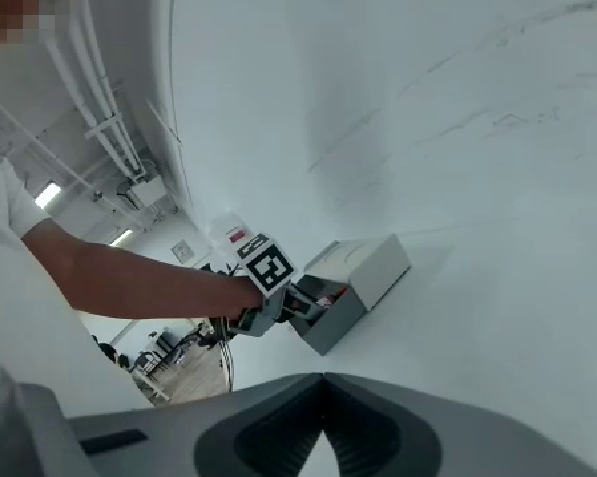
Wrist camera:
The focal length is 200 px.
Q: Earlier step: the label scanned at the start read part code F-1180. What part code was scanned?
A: F-1180
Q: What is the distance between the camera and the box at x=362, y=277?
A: Approximately 32.8cm
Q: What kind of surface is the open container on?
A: A white, marble-like tabletop.
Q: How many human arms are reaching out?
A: One human arm is reaching out.
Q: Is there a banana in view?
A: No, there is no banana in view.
